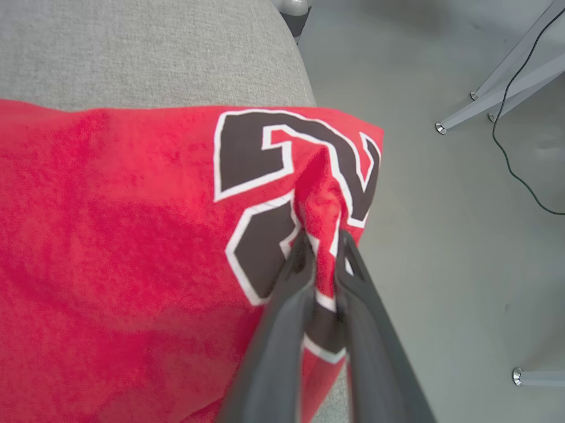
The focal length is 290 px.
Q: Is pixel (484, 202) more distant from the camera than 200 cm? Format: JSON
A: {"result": false}
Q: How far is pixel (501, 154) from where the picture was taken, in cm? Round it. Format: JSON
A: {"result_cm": 86}
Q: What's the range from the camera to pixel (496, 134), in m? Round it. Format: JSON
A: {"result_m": 0.87}
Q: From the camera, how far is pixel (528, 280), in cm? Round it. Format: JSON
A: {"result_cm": 73}
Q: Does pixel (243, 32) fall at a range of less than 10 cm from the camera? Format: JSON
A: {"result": false}
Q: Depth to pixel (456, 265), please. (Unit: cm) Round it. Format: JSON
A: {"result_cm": 71}
